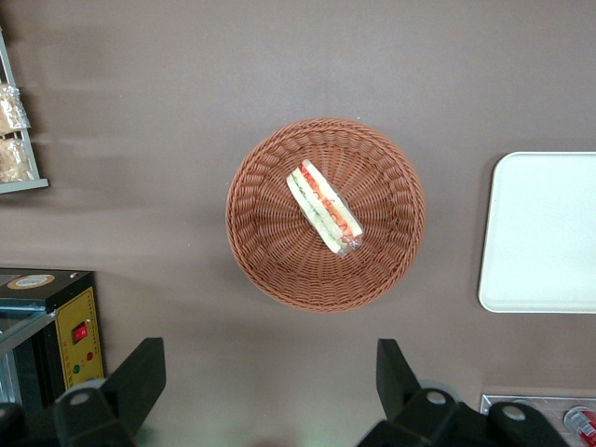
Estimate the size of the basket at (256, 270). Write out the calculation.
True size ≈ 29.2 cm
Edge pixels: (225, 215), (425, 215)
Size in the image = 425 − 225 = 200 px
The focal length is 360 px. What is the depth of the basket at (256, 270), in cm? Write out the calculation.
Depth = focal length × true size / size in the image = 360 × 29.2 / 200 = 52.6 cm
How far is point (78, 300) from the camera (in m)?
0.58
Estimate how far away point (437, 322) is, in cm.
62.6
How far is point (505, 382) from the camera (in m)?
0.65
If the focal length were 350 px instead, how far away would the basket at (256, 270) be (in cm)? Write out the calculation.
Depth = focal length × true size / size in the image = 350 × 29.2 / 200 = 51.1 cm
